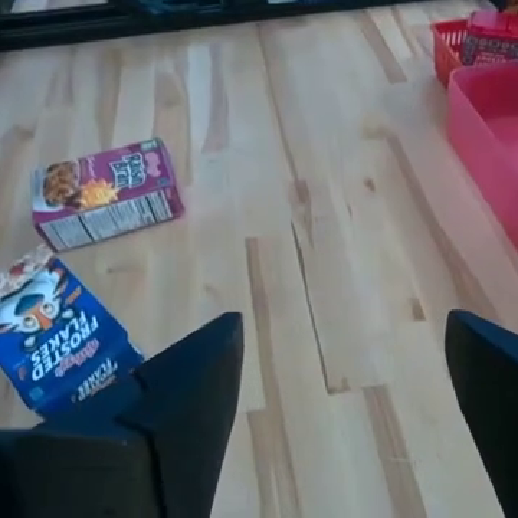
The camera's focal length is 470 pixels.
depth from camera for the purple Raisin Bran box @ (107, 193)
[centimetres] 40.4cm.
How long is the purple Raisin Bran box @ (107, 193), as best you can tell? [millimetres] 118mm.
